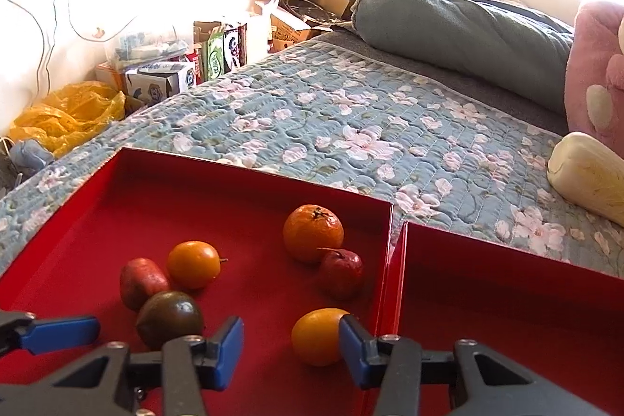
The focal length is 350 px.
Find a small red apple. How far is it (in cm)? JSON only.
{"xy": [341, 273], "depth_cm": 21.6}
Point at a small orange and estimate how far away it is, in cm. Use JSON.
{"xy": [317, 336], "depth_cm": 18.3}
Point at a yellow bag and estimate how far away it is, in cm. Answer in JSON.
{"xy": [68, 113], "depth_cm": 92.0}
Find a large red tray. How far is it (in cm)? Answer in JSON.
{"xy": [64, 241], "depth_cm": 23.8}
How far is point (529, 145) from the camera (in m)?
0.393
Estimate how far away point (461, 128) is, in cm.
41.0
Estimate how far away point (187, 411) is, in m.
0.059
